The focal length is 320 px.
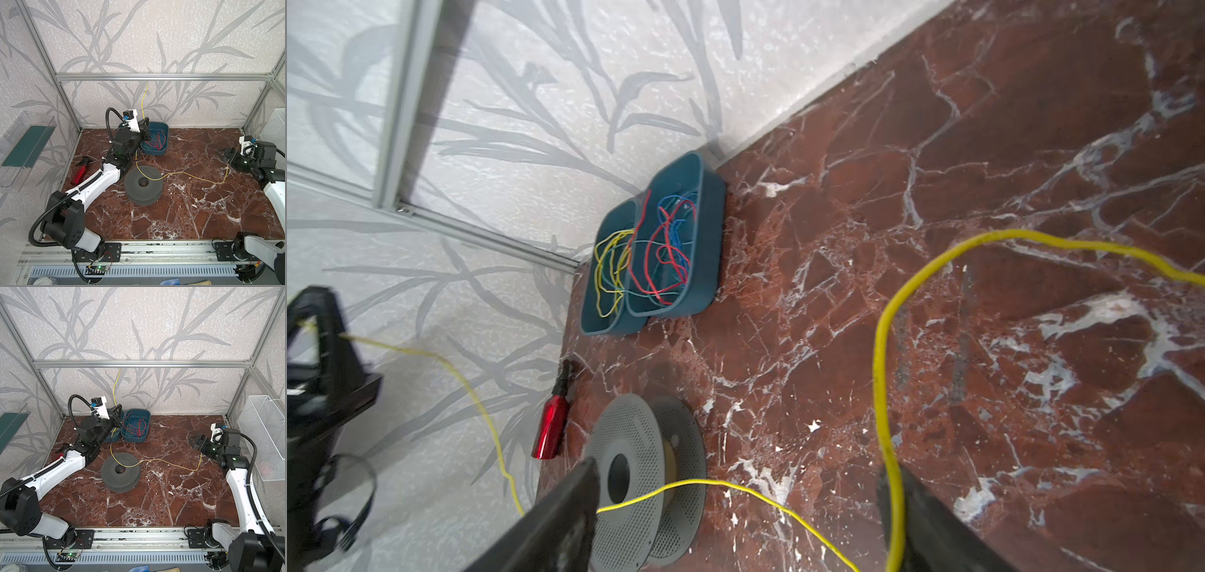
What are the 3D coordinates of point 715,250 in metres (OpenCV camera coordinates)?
(-0.029, -0.052, 0.480)

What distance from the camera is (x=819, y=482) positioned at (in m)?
0.312

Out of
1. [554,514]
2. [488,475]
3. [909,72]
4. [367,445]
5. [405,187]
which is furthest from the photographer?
[488,475]

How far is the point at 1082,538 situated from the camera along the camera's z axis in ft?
0.652

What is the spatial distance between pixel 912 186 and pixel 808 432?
25.9cm

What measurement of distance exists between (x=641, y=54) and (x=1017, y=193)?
456 millimetres

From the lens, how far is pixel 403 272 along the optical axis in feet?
2.265

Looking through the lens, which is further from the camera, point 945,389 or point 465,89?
point 465,89

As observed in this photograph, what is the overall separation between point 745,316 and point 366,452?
0.756 m

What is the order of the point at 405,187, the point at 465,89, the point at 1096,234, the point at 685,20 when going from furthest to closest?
the point at 405,187, the point at 465,89, the point at 685,20, the point at 1096,234

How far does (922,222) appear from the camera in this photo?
31.0 cm

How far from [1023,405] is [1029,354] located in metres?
0.036

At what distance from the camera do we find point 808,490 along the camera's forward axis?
0.318m

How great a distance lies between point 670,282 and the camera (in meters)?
0.553

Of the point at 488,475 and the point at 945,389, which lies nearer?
the point at 945,389

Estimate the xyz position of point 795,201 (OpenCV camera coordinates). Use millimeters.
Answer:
(80, -107, 424)

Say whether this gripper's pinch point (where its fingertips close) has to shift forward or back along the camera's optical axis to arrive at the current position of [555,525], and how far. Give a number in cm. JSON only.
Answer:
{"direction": "back", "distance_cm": 2.3}

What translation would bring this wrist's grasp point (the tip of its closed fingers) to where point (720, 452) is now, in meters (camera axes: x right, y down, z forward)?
(-0.016, 0.142, 0.307)

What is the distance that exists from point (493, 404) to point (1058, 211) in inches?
39.42

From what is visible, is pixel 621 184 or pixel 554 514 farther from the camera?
pixel 621 184

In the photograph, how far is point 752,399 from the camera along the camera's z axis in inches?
15.37

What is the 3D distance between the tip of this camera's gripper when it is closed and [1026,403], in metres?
0.252

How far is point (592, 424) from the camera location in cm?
62.9

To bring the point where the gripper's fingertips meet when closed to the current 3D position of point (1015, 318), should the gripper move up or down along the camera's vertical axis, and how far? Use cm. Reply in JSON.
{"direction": "up", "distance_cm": 2.8}

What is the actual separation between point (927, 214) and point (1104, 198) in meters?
0.112

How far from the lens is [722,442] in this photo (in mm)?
404

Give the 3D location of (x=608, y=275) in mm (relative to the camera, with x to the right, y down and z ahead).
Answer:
(-262, -23, 677)
